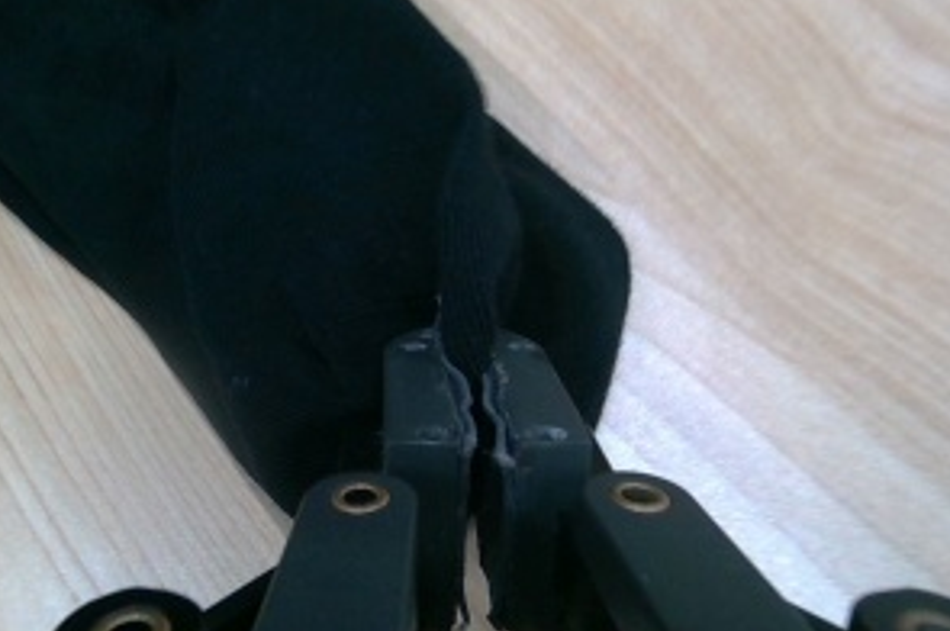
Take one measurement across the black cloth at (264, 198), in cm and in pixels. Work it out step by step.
Actual span ~ 7.9 cm
Edges: (137, 315), (439, 40)
Apparent span = sqrt((439 - 137)**2 + (315 - 40)**2) = 408 px
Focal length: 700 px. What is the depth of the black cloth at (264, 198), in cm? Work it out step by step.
Depth = focal length * actual span / apparent span = 700 * 7.9 / 408 = 13.6 cm
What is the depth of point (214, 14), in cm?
15.7
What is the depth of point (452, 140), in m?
0.119
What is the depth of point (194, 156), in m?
0.137
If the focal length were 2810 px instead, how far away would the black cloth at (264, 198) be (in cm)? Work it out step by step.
Depth = focal length * actual span / apparent span = 2810 * 7.9 / 408 = 54.4 cm
